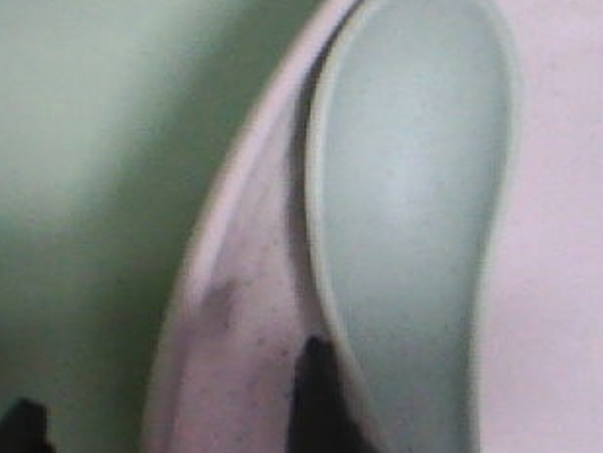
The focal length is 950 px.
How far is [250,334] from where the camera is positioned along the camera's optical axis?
143 millimetres

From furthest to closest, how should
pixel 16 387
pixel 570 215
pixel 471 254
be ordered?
pixel 570 215 → pixel 471 254 → pixel 16 387

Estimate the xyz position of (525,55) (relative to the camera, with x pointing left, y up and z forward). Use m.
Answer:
(-0.039, 0.030, 0.176)

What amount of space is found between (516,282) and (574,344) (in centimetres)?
1.9

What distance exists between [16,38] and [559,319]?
0.110 metres

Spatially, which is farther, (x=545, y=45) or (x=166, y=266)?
(x=545, y=45)

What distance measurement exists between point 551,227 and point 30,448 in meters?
0.111

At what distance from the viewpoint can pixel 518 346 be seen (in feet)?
0.585

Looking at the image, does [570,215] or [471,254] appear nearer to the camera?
[471,254]

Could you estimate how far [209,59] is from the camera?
0.146 meters

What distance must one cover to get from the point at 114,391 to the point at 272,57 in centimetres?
5.7

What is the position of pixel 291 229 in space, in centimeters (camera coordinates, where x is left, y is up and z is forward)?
(0.2, 0.0, 14.6)

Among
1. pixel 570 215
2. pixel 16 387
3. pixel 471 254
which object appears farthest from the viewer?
pixel 570 215

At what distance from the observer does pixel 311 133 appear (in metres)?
0.145

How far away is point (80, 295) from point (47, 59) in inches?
1.33

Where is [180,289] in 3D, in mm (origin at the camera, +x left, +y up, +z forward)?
(16, -9, 128)

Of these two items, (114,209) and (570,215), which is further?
(570,215)

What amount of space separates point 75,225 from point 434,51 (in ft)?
0.207

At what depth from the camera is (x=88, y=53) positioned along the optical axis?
0.135m

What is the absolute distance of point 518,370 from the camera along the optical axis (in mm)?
178

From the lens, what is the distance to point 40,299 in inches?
5.20

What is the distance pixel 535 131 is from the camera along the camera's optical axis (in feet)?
0.589

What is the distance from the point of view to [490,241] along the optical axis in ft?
0.561
